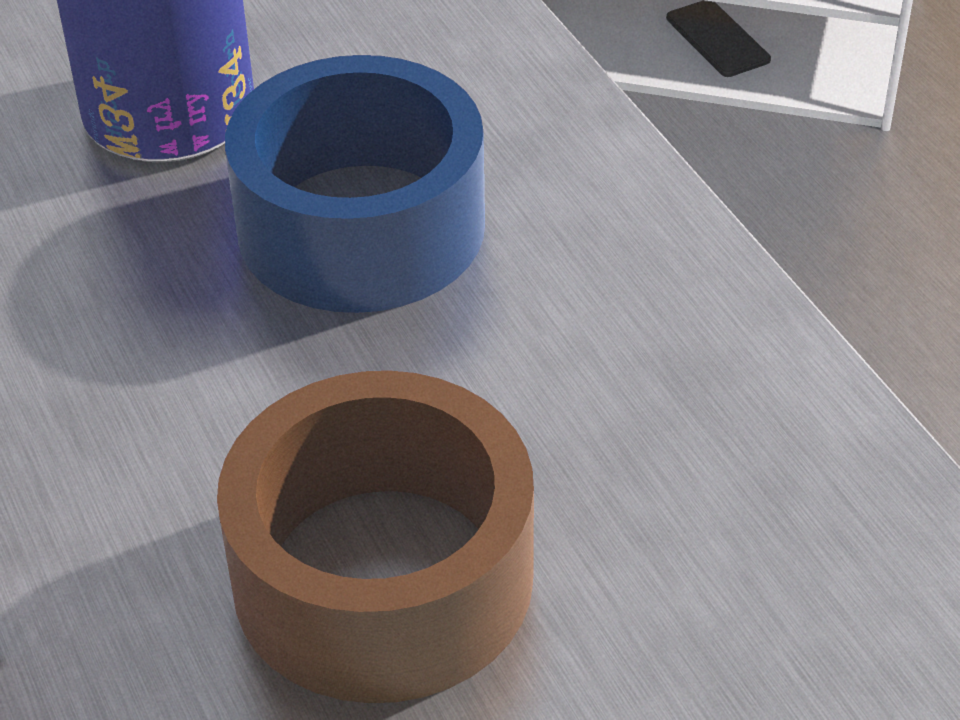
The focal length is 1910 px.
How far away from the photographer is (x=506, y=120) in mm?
813

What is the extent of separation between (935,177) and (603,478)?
160.9cm

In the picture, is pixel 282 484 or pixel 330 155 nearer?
pixel 282 484

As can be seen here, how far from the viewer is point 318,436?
2.097 feet

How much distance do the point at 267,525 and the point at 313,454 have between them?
1.15 inches

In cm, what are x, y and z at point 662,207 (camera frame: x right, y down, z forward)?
(7.4, -6.2, 77.2)

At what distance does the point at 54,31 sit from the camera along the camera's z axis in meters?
0.863

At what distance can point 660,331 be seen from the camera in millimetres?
723

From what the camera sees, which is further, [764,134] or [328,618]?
[764,134]

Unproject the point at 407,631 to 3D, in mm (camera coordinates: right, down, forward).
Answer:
(-22, 83, 582)

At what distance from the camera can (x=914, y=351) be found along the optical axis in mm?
1994

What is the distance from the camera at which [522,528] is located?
23.41 inches

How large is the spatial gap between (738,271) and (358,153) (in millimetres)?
165

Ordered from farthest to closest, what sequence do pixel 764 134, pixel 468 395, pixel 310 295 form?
pixel 764 134
pixel 310 295
pixel 468 395

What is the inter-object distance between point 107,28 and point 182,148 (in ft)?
0.210

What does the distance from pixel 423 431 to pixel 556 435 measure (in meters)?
0.064

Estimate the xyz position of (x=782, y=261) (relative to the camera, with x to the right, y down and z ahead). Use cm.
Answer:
(33.1, -10.8, 209.3)

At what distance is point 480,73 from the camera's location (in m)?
0.836

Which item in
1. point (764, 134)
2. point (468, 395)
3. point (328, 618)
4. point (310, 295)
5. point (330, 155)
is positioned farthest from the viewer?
point (764, 134)

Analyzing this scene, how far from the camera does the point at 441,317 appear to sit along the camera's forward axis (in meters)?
0.730

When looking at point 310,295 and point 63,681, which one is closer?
point 63,681

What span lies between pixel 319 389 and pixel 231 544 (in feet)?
0.229

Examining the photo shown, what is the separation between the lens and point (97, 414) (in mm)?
697
